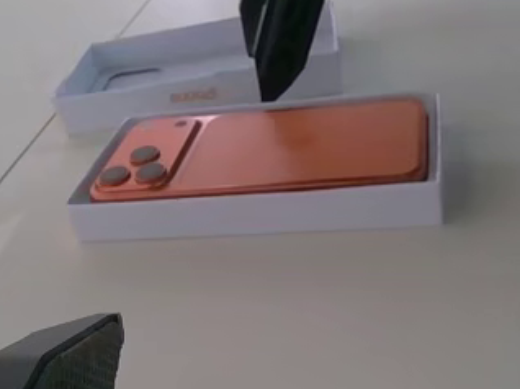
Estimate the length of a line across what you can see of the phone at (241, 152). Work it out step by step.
Real size ≈ 15.7 cm
Edges: (103, 164), (427, 138)
Size in the image = √((427 − 103)² + (164 − 138)²) = 325 px
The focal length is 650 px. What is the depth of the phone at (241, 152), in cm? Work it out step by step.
Distance from the camera = focal length × real size / size in the image = 650 × 15.7 / 325 = 31.4 cm
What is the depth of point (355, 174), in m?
0.27
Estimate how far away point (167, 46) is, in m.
0.46
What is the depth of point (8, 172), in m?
0.40
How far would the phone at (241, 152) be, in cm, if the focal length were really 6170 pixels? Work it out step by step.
Distance from the camera = focal length × real size / size in the image = 6170 × 15.7 / 325 = 298.1 cm
